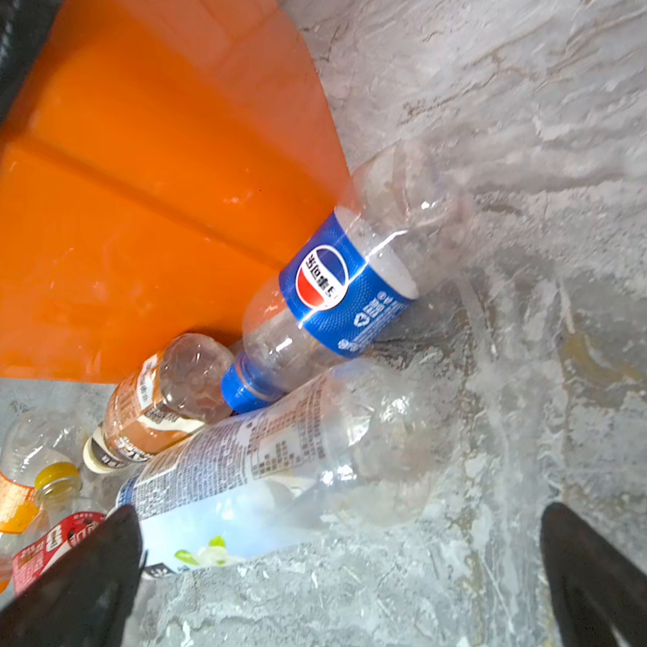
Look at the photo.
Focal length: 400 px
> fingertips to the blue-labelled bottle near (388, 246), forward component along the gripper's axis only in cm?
9.4 centimetres.
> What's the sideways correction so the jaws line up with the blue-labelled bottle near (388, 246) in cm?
Right: 2.3 centimetres.
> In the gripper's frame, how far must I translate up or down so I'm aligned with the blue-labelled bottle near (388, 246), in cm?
Up: 3.1 centimetres.
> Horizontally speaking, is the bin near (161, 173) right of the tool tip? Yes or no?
No.
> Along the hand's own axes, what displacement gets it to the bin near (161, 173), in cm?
Left: 6.6 centimetres, up: 5.8 centimetres, forward: 9.7 centimetres.
